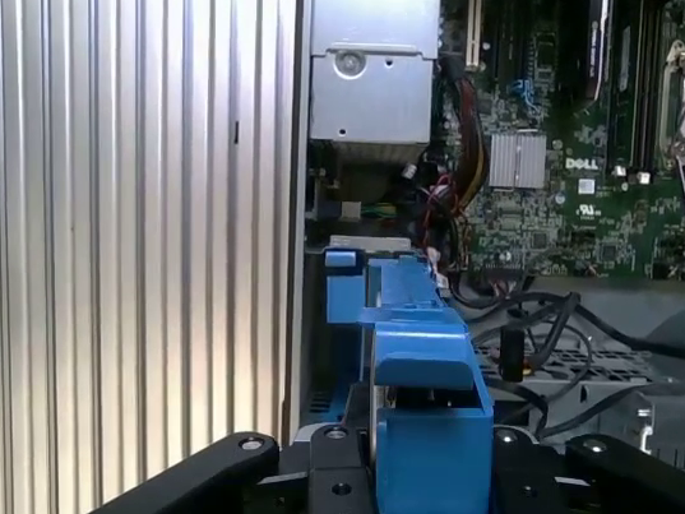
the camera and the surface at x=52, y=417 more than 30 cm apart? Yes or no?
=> Yes
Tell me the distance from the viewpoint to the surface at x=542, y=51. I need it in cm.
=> 38.7 cm
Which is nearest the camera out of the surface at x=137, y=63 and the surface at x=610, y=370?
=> The surface at x=610, y=370
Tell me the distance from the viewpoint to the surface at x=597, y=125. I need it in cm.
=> 39.0 cm
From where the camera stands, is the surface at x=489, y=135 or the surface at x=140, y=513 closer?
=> The surface at x=140, y=513
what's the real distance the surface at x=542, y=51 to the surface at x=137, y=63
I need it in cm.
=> 33.3 cm
